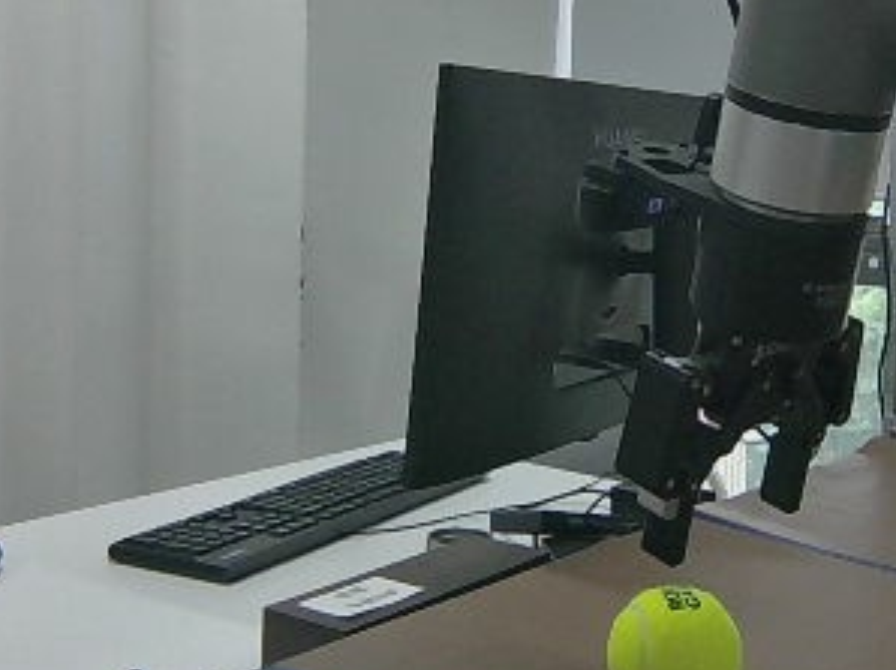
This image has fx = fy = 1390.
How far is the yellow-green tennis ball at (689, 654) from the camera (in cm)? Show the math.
True span ≈ 6.6 cm
Opposite edges: (608, 654), (741, 654)
Apparent span = 741 - 608 = 133 px
Distance = focal length · true span / apparent span = 1390 · 6.6 / 133 = 69.0 cm
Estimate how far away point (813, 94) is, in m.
0.556
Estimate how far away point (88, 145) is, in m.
2.512
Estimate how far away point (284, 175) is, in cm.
243.0
